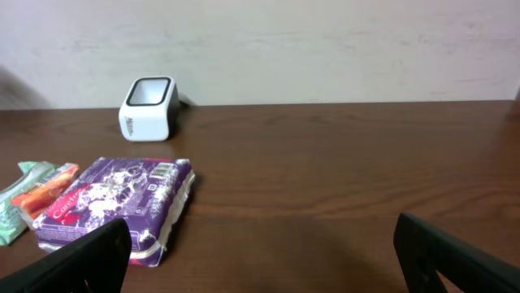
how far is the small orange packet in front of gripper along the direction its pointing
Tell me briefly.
Around 0.161 m forward.
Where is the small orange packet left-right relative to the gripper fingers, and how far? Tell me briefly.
My estimate is 0.247 m left.
